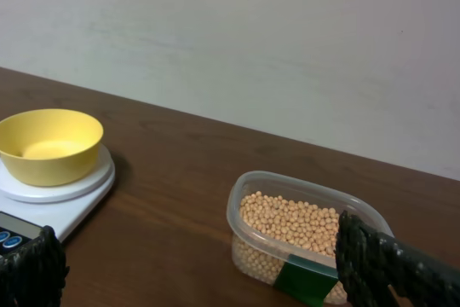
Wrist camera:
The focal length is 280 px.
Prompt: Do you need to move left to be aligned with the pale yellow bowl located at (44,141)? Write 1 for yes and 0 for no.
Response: 1

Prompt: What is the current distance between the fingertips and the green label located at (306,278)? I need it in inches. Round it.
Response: The distance separating the green label located at (306,278) from the fingertips is 7 in.

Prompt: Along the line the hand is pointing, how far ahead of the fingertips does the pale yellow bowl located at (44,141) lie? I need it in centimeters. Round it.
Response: The forward offset of the pale yellow bowl located at (44,141) from the gripper's fingertips along the approach axis is 26 cm.

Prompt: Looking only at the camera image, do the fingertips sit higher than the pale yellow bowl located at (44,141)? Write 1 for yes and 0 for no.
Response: 0.

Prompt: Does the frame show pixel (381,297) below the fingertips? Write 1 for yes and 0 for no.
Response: 1.

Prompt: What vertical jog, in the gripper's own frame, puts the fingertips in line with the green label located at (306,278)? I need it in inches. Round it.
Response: In the gripper's frame, the vertical correction needed to align with the green label located at (306,278) is 5 in down.

